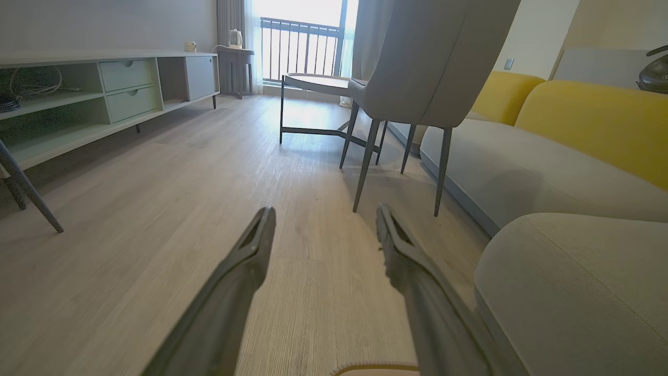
The spot at pixel (286, 59) or the spot at pixel (428, 206): which one is farther away from the camera?
(A) the spot at pixel (428, 206)
(B) the spot at pixel (286, 59)
B
Compute the depth of the spot at pixel (131, 97) in camera coordinates.
(A) 9 ft
(B) 20 ft
(C) 4 ft
C
Range to the spot at pixel (160, 181)?
(A) 15 ft
(B) 8 ft
(C) 4 ft
C
From this vantage point, how far off is the spot at pixel (432, 71)? Round it.
3 ft.
Range to the spot at pixel (558, 56)?
(A) 8 ft
(B) 6 ft
B
The spot at pixel (448, 263) is how far from the camera?
(A) 3 ft
(B) 2 ft
A
